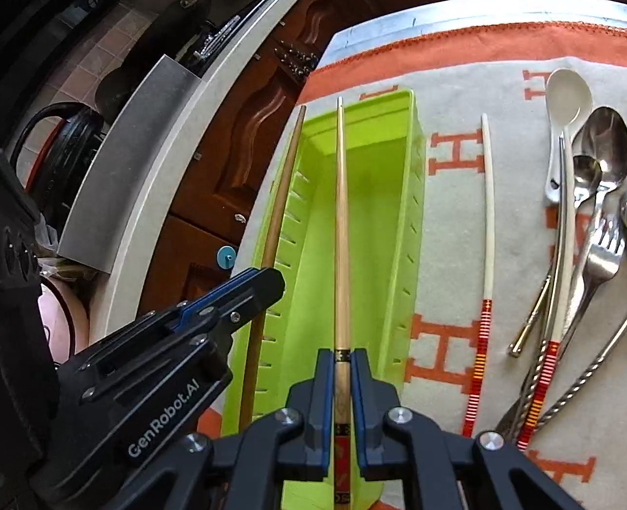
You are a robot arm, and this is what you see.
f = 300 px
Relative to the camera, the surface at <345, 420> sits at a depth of 9.8 centimetres.
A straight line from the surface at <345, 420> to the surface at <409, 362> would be 8.7 centimetres long.
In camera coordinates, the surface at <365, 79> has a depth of 30.3 centimetres.
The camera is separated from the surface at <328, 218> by 25.2 centimetres.
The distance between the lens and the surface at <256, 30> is 42.9 centimetres.
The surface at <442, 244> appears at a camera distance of 18.4 centimetres.
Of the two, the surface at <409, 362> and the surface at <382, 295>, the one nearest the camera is the surface at <409, 362>.
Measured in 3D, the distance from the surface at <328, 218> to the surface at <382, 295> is 8.6 centimetres.
